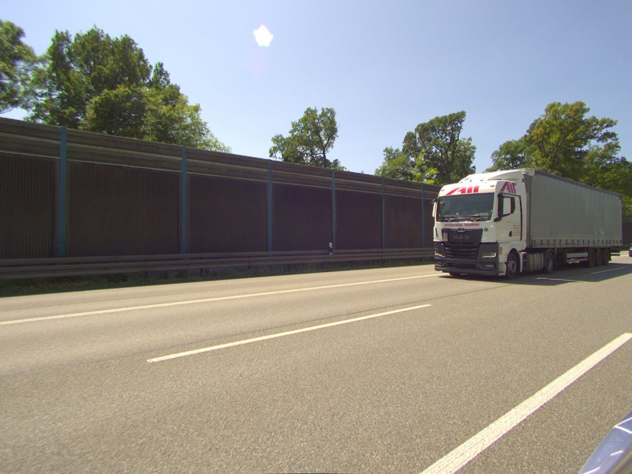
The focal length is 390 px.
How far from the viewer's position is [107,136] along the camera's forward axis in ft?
43.9

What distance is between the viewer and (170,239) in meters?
14.7

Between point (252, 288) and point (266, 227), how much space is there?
6.59 metres

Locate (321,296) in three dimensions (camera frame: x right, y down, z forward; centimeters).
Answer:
(13, 141, 960)

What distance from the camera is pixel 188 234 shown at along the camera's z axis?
1518 cm

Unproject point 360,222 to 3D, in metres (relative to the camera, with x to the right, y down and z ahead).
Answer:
(2.42, -0.75, 21.55)

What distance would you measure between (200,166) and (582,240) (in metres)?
17.5

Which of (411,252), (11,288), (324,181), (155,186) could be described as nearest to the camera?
(11,288)

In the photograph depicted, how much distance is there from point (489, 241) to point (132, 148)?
12.9 meters

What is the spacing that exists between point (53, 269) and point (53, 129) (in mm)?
4450

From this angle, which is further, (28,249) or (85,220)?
(85,220)

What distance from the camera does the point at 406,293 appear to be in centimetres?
1021

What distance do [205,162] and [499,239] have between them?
1135cm

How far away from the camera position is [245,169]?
17025 millimetres

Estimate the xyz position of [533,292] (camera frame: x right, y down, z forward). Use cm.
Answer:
(567, 140, 1032)

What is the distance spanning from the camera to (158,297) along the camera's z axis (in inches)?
374

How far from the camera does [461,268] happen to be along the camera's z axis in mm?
14164

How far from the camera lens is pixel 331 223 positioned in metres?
20.1

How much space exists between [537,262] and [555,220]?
7.60 ft

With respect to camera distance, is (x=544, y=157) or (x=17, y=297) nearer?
(x=17, y=297)

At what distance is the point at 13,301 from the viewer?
8.96 metres

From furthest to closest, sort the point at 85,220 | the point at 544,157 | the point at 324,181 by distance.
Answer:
the point at 544,157
the point at 324,181
the point at 85,220

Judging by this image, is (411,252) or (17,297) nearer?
(17,297)
